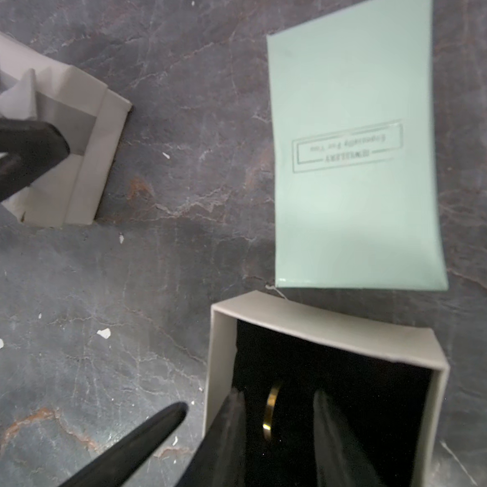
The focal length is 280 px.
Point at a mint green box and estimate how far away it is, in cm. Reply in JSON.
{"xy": [350, 64], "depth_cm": 8.3}
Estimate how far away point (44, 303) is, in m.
0.19
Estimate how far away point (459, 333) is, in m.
0.10
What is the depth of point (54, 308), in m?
0.19
